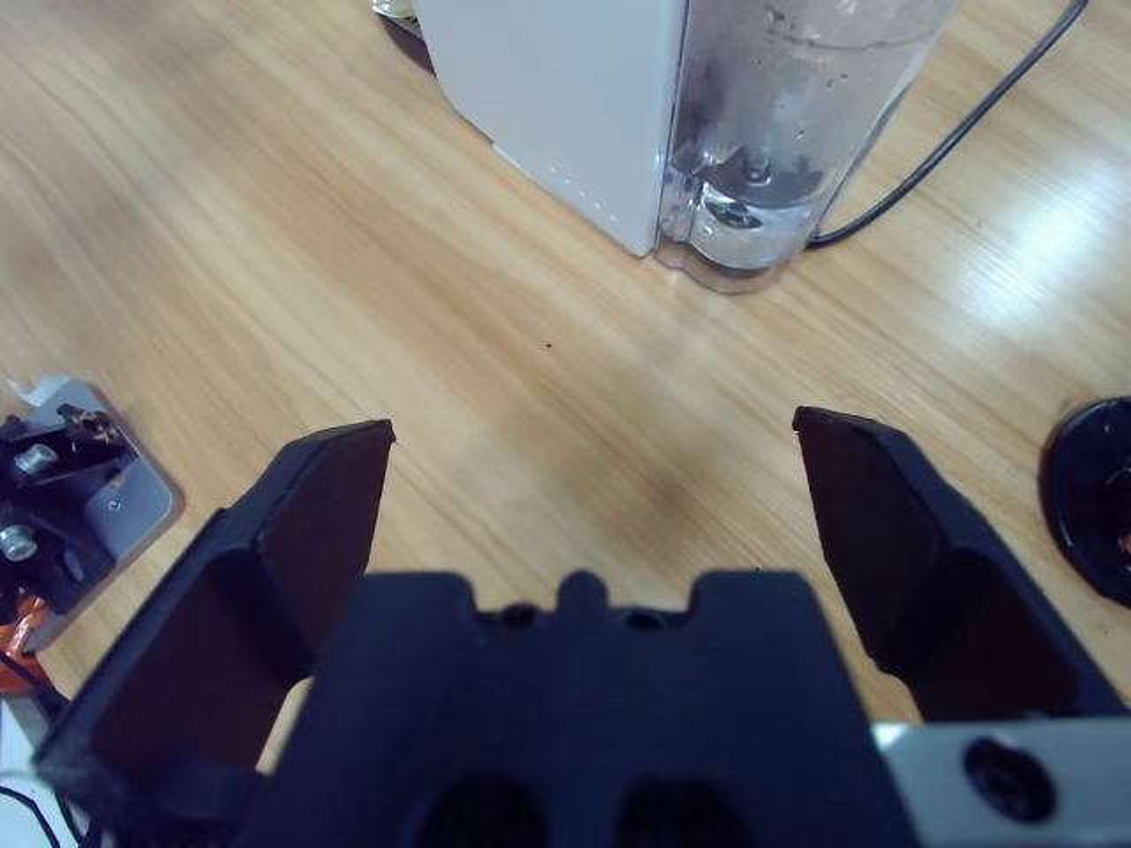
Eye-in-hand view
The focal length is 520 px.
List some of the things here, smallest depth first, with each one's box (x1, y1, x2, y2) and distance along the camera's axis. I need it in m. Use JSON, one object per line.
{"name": "black round object", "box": [965, 738, 1055, 823], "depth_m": 0.046}
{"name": "white coffee machine", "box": [375, 0, 960, 292], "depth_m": 0.212}
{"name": "black round object", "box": [1039, 398, 1131, 608], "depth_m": 0.255}

